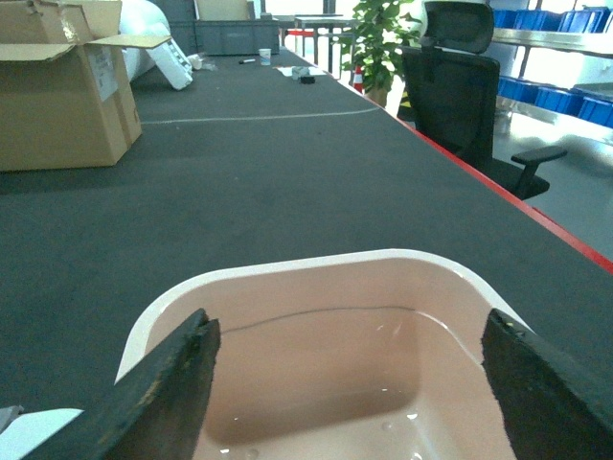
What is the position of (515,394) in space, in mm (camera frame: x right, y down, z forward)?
(45, 35, 85)

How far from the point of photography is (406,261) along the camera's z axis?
29.0 centimetres

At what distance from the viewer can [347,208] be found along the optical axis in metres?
0.70

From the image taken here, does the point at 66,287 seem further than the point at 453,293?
Yes

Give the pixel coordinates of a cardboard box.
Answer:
(57,86)

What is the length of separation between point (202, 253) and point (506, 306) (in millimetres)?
444

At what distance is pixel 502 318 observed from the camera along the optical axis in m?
0.09

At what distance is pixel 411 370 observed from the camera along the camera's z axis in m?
0.34

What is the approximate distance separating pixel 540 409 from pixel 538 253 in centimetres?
57.9

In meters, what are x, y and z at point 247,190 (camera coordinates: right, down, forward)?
(-0.130, -0.097, 0.766)

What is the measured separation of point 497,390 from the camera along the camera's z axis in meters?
0.09

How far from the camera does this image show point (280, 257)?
1.841ft

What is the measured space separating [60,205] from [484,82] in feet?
4.15

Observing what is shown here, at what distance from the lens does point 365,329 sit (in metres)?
0.31

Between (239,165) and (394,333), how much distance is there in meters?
0.65

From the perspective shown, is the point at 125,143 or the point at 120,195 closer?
the point at 120,195

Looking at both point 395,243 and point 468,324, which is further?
point 395,243

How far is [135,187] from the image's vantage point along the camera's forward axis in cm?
77.3
